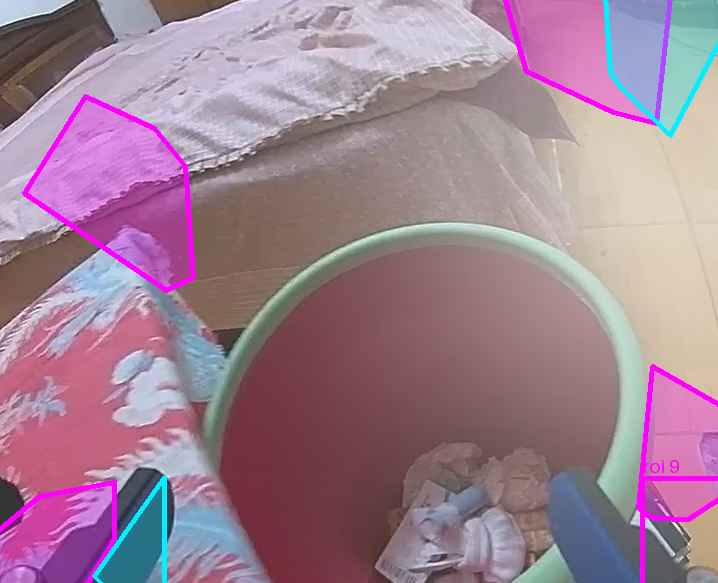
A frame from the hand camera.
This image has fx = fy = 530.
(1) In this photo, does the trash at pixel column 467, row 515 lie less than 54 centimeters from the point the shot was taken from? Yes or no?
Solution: Yes.
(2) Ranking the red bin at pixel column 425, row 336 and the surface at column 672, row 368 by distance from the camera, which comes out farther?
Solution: The surface at column 672, row 368.
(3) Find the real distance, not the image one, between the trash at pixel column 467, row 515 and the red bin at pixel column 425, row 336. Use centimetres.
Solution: 14.3 centimeters.
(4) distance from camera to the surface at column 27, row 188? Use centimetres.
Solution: 107.3 centimeters.
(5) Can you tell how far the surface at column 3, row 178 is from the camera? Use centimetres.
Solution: 138.2 centimeters.
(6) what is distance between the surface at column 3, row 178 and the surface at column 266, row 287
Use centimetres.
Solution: 119.4 centimeters.
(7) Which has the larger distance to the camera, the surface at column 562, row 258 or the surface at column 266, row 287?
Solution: The surface at column 266, row 287.
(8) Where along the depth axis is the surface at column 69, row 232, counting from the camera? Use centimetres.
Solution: 90.2 centimeters.
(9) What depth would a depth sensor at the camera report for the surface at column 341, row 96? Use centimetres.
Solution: 66.3 centimeters.
